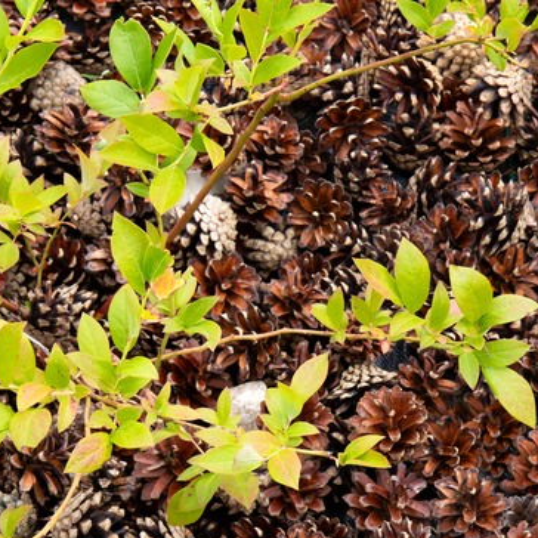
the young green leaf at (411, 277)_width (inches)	0.7
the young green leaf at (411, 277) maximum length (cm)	3.7
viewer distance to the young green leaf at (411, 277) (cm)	85.7
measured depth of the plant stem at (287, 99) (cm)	92.3
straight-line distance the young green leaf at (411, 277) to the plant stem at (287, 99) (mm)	131
